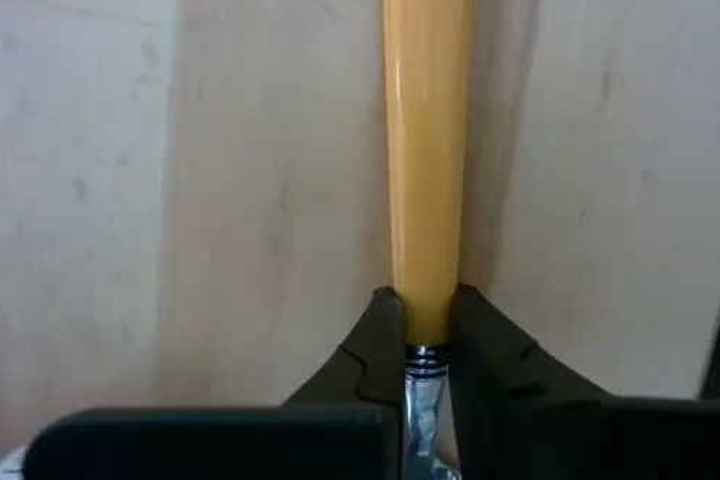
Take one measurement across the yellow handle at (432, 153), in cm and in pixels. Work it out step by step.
Actual size ≈ 1.6 cm
Opposite edges: (388, 153), (463, 153)
Size in the image = 463 - 388 = 75 px
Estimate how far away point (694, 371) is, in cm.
12.1
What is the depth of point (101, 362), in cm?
10.9
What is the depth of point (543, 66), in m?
0.104
